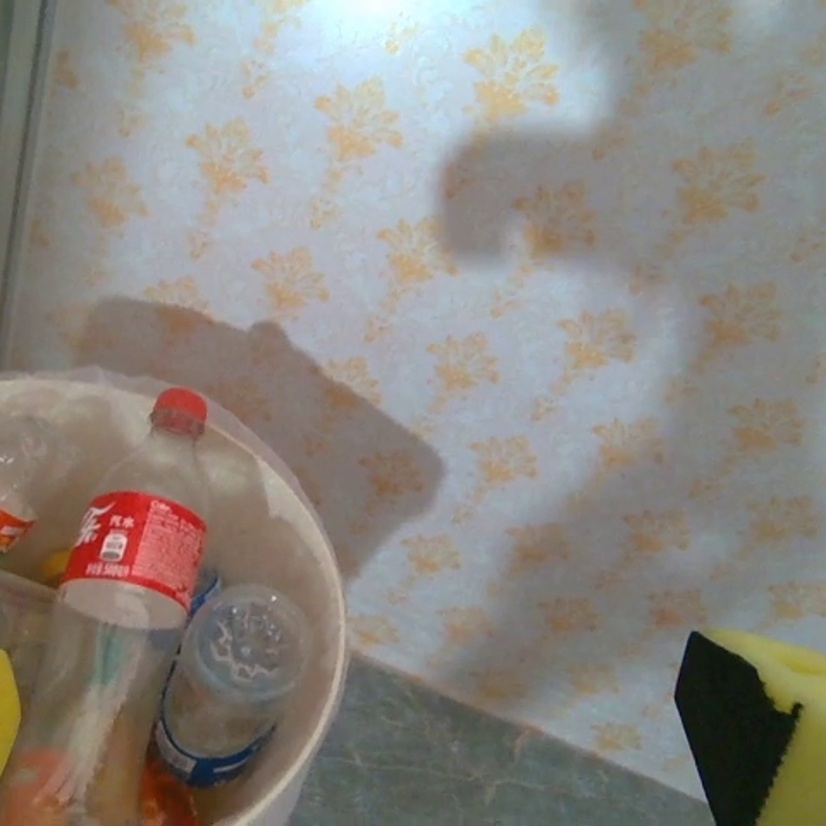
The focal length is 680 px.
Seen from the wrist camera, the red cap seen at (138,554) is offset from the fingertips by nine centimetres left.
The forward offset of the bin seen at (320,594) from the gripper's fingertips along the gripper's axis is twenty-two centimetres.
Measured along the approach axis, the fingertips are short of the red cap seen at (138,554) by eighteen centimetres.
